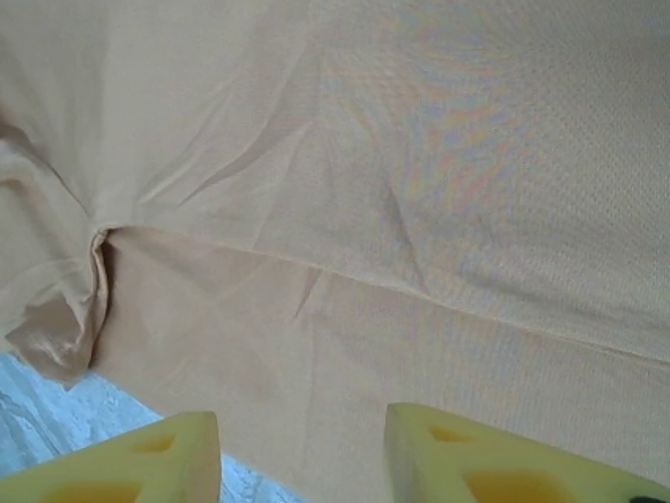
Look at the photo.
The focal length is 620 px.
For a straight-on approach to the cloth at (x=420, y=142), shift the end effector 3.9 centimeters to the right and 0.7 centimeters up.
From the look of it, the cloth is 19.3 centimeters from the camera.
